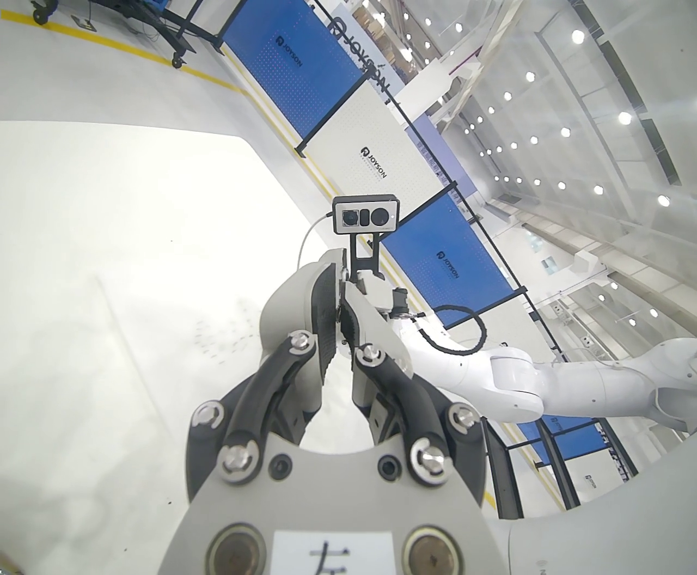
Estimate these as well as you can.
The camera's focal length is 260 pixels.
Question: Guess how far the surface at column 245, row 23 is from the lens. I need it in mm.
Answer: roughly 2545 millimeters

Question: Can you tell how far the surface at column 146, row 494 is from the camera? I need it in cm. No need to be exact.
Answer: roughly 21 centimeters

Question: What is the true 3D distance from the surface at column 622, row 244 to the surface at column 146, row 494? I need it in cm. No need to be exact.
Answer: roughly 676 centimeters

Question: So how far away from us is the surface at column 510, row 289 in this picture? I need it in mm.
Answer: roughly 2873 millimeters

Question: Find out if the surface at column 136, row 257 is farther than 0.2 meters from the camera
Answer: yes

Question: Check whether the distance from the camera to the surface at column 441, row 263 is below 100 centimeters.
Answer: no

